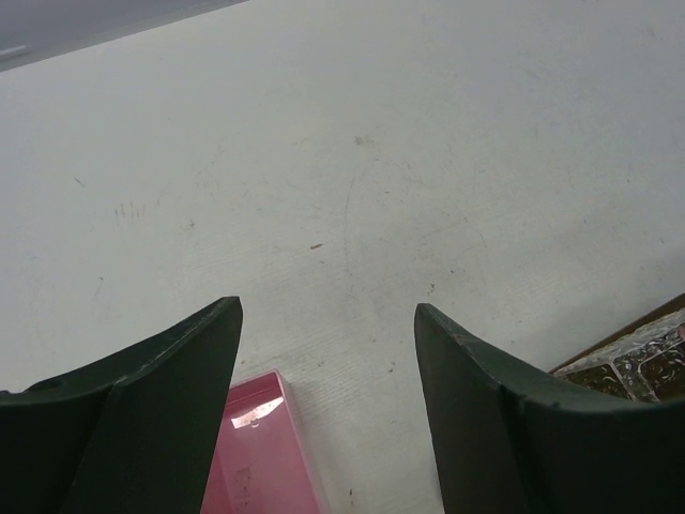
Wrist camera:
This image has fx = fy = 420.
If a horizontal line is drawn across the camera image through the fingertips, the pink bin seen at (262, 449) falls below it.
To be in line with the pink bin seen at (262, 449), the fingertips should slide 56 mm left.
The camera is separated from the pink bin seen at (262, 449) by 330 mm.
